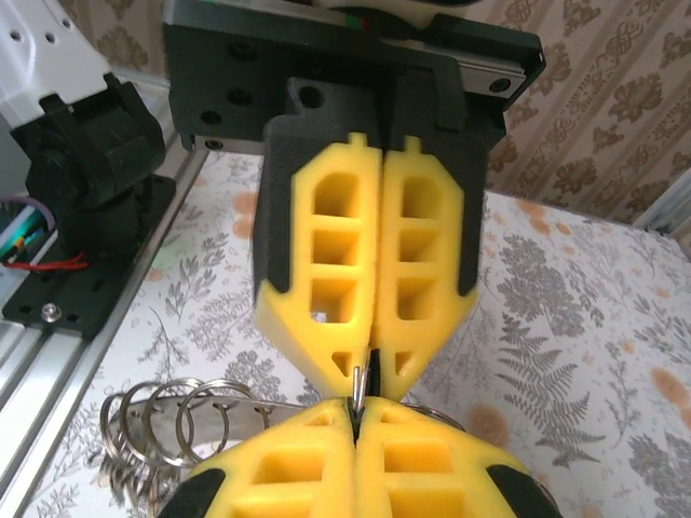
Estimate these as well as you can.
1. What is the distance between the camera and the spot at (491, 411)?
The spot at (491, 411) sits 14.8 inches from the camera.
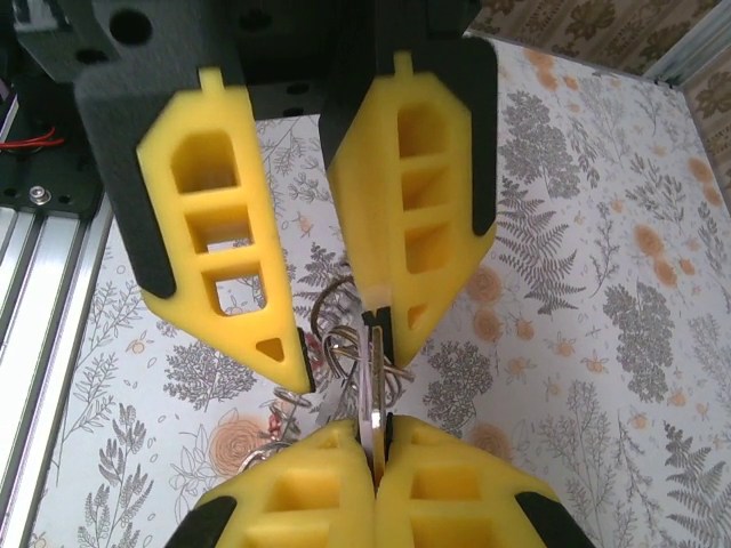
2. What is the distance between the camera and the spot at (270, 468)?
The spot at (270, 468) sits 2.8 inches from the camera.
